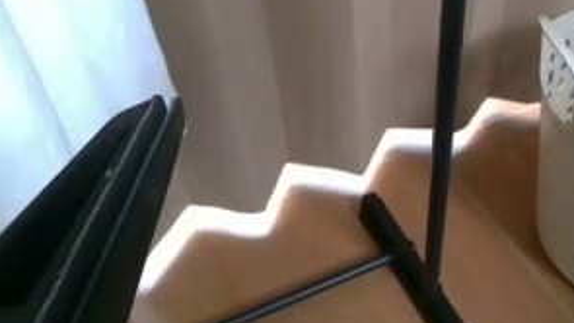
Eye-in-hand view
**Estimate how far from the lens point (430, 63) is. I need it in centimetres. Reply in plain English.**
Along the camera's viewing axis, point (430, 63) is 100.6 cm out.

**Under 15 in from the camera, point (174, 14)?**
No.

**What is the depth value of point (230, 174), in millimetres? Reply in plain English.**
The distance between the lens and point (230, 174) is 944 mm.

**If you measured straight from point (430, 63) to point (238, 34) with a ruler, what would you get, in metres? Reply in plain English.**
Measured in 3D, the distance from point (430, 63) to point (238, 34) is 0.362 m.

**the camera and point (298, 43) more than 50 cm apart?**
Yes.

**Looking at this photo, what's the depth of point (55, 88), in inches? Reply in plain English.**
The depth of point (55, 88) is 21.6 in.

